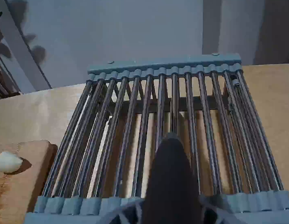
**Question:** please estimate depth for the point at x=72, y=22
**Answer:** 1.45 m.

**Question:** What's the spatial distance between the point at x=100, y=53 and the point at x=54, y=83?
**Answer:** 0.53 m.

**Question:** How much distance separates the camera from the point at x=80, y=60?
**Answer:** 1.65 m.

